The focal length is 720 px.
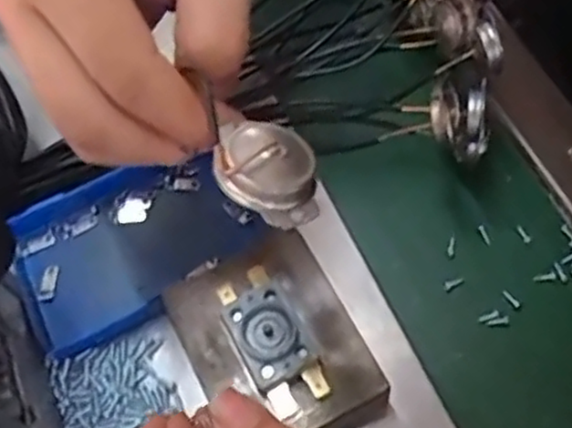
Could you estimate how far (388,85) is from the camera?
1.278 ft

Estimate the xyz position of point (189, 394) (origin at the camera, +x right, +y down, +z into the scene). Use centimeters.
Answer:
(-4.1, 7.6, 30.5)

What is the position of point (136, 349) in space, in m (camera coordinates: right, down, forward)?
(-0.065, 0.059, 0.316)

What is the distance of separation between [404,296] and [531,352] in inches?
2.42

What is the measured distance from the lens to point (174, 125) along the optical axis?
21.7 centimetres

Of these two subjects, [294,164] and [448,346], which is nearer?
[294,164]

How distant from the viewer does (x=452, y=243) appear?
34.8 cm

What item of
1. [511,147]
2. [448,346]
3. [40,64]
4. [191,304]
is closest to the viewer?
[40,64]

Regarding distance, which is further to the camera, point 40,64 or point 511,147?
point 511,147

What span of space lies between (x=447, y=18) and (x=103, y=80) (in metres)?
0.181

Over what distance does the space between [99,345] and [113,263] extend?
1.55 inches

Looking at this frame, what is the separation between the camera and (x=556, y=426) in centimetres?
30.9

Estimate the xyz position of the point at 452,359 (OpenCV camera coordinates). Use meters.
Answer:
(0.075, 0.065, 0.324)

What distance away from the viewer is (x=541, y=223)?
0.352 meters

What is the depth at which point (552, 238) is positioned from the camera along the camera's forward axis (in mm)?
347

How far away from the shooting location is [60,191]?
0.340m

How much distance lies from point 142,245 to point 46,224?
0.161ft

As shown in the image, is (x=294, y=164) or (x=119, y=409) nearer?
(x=294, y=164)

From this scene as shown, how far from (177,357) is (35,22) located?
157 millimetres

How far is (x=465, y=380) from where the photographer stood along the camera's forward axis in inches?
12.60

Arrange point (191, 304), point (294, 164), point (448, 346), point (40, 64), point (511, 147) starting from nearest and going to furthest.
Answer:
point (294, 164) → point (40, 64) → point (191, 304) → point (448, 346) → point (511, 147)

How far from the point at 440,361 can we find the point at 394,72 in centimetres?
15.7

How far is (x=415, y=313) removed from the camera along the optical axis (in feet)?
1.091
